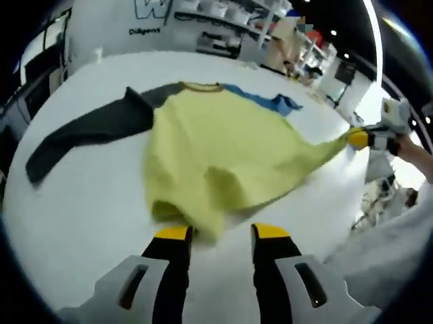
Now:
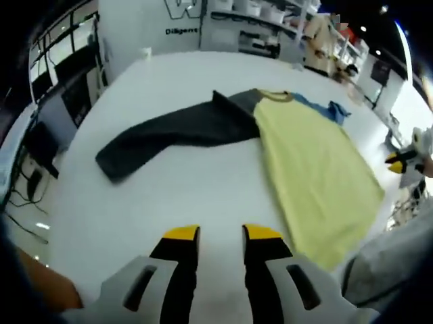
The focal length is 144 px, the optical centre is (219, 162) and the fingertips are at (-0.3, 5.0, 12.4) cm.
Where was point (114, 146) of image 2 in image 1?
[38, 152]
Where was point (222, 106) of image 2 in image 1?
[133, 102]
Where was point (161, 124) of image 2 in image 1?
[74, 126]
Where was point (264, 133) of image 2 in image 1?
[159, 124]
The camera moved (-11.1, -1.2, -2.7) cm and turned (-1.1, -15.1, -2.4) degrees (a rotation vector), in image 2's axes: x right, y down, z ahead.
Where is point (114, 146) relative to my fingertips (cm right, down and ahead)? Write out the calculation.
Same point in image 1: (38, 152)
Lens distortion: too large to triangulate
Depth by eye ≈ 20.5 cm
Right of the camera ≈ -18.9 cm
Down from the camera ≈ -2.8 cm
From the fingertips = (right, down, depth) − fingertips = (-18.9, -2.8, 20.5) − (-0.3, 5.0, 12.4) = (-18.6, -7.8, 8.1) cm
Between the fingers? no
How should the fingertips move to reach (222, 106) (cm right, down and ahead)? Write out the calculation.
Same point in image 1: (133, 102)
Lens distortion: too large to triangulate
Depth by eye ≈ 28.6 cm
Right of the camera ≈ 0.6 cm
Down from the camera ≈ -11.6 cm
From the fingertips = (right, down, depth) − fingertips = (0.6, -11.6, 28.6) − (-0.3, 5.0, 12.4) = (0.9, -16.6, 16.2) cm
Between the fingers? no
